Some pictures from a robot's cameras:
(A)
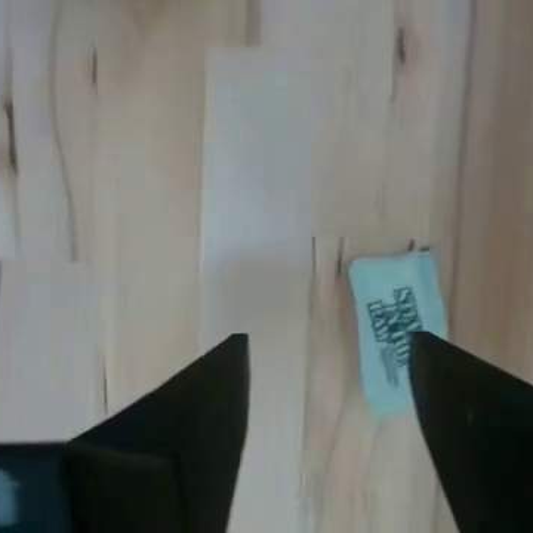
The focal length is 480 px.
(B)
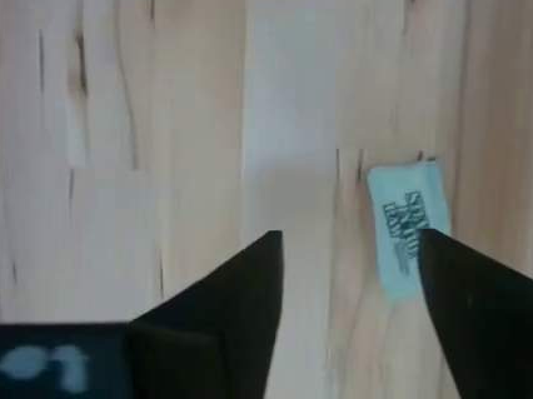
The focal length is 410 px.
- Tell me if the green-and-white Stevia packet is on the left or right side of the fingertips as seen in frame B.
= right
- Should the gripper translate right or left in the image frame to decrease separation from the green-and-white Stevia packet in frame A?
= right
